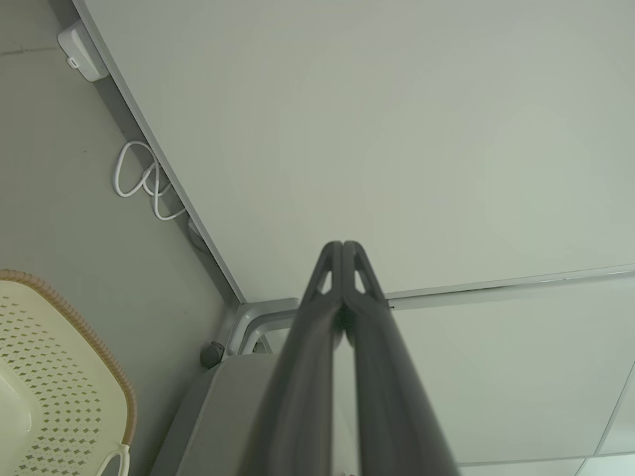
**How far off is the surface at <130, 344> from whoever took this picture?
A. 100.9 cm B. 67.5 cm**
B. 67.5 cm

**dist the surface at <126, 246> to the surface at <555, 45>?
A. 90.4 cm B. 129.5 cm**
A. 90.4 cm

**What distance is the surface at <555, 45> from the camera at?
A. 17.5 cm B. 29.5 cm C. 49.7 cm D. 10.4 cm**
C. 49.7 cm

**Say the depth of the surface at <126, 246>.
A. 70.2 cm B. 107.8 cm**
A. 70.2 cm

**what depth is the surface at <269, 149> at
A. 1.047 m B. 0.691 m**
B. 0.691 m

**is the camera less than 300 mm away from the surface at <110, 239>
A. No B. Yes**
A. No

